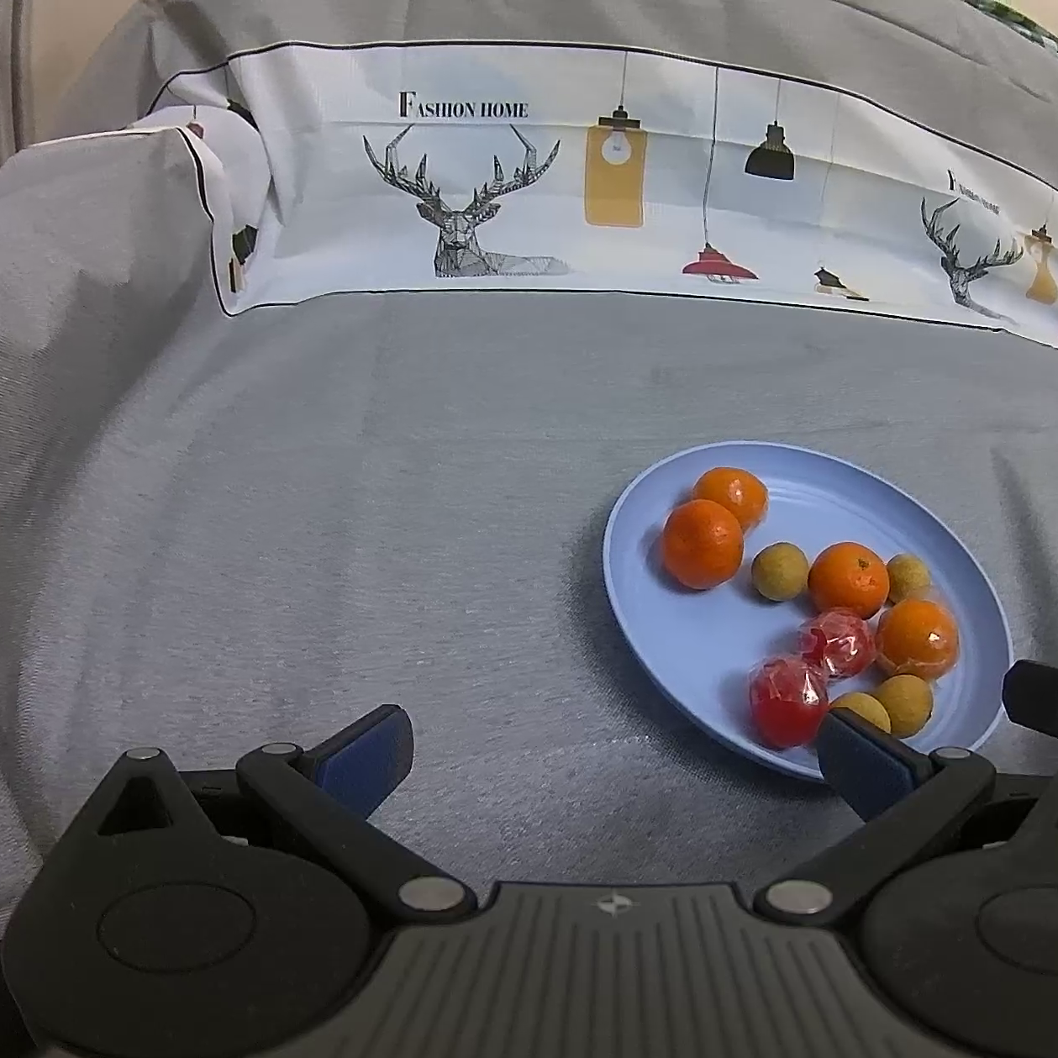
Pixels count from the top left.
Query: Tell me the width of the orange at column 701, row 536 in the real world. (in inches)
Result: 1.4 in
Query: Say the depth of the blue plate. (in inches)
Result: 10.3 in
